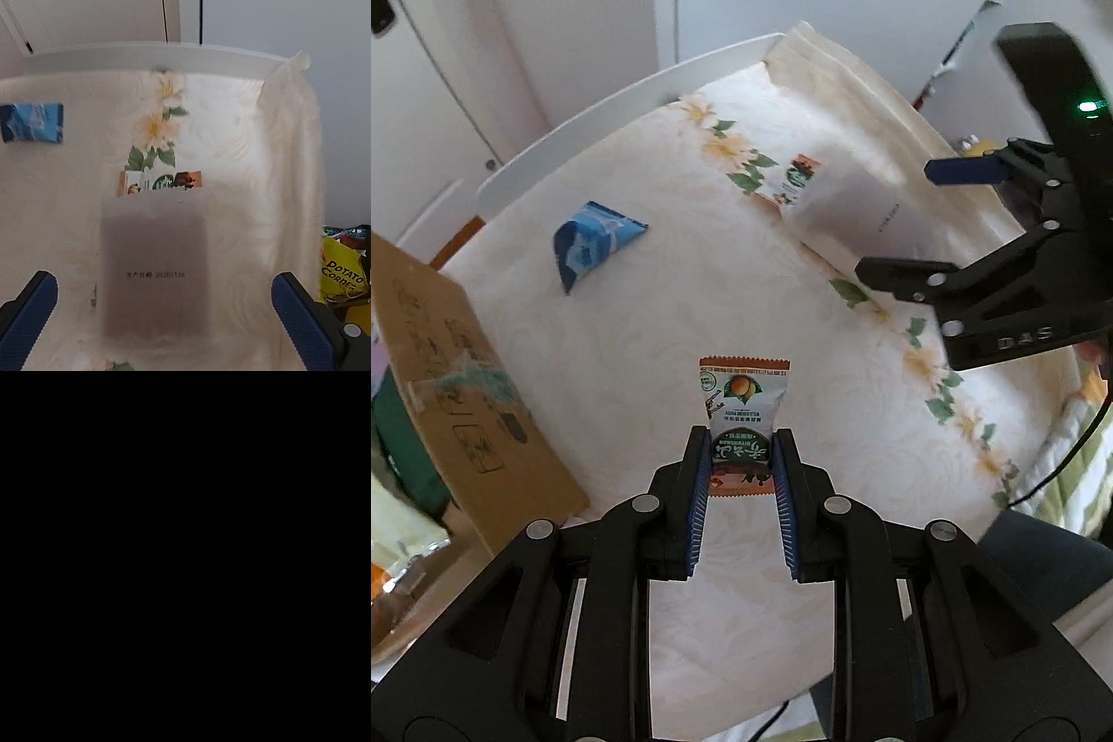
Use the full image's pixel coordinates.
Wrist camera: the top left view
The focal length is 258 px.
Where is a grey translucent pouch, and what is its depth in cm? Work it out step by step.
Position in the image: (154, 268)
Endpoints: (101, 266), (209, 263)
Size in pixels = √((209 − 101)² + (266 − 263)²) = 108 px
Actual size ≈ 5.6 cm
Depth = focal length × actual size ÷ size in pixels = 258 × 5.6 ÷ 108 = 13.4 cm
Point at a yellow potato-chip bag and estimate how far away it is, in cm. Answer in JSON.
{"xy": [346, 277], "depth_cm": 58.7}
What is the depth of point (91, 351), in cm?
14.1
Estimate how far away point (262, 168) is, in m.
0.174
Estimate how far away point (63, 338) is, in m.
0.144
